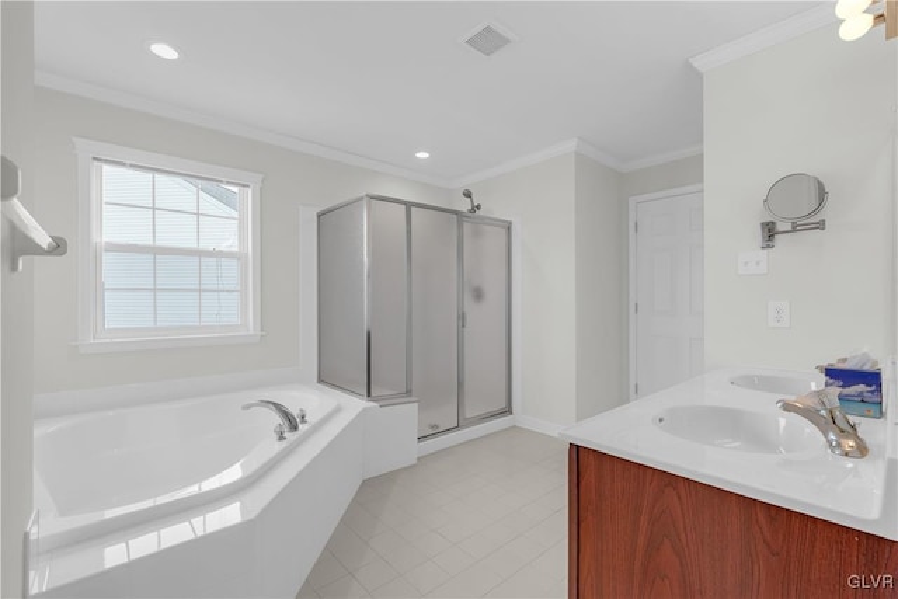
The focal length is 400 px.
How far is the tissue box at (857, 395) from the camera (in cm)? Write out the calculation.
Edge pixels: (824, 385), (882, 385)
Real size ≈ 16.7 cm
Size in the image = 882 − 824 = 58 px
Distance from the camera = focal length × real size ÷ size in the image = 400 × 16.7 ÷ 58 = 115.2 cm
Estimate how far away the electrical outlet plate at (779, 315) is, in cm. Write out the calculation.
Edge pixels: (779, 300), (779, 327)
Real size ≈ 13.0 cm
Size in the image = 327 − 300 = 27 px
Distance from the camera = focal length × real size ÷ size in the image = 400 × 13.0 ÷ 27 = 192.6 cm
